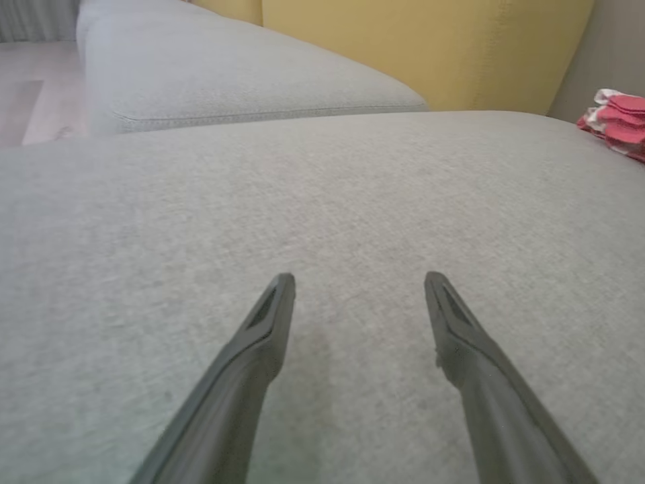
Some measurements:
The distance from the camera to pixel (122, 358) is 3.9 inches.
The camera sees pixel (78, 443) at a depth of 3.2 inches.
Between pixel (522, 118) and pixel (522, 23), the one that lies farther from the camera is pixel (522, 23).
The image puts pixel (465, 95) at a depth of 24.9 inches.
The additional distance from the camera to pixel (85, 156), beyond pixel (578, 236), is 1.7 inches.
